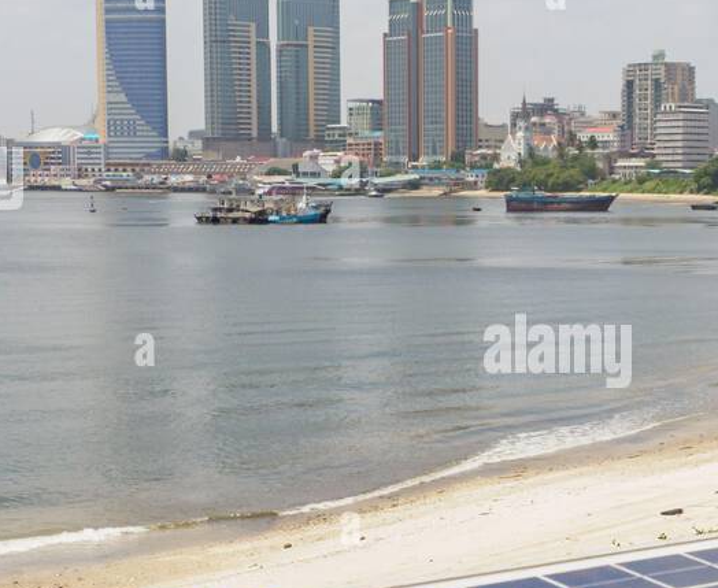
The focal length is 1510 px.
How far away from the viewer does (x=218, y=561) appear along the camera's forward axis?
995 inches

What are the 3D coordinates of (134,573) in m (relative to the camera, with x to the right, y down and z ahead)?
(-3.55, 4.47, 24.46)

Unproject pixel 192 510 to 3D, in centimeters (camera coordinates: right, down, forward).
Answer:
(-328, 431, 3040)

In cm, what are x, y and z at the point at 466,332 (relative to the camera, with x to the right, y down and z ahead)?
(446, 159, 6275)

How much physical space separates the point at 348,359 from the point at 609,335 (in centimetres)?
1203

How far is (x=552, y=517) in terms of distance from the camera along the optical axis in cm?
2526

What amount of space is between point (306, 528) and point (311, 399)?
1661 centimetres

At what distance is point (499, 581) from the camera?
3.89 metres

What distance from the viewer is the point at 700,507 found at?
2435 cm

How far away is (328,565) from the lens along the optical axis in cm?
2310

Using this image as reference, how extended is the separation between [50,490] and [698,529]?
15686 mm

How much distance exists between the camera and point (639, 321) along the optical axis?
216 ft

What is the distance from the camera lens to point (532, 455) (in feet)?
112

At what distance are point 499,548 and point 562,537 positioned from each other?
103 cm

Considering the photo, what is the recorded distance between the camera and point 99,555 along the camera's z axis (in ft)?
87.2

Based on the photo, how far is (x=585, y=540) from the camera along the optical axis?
74.6ft
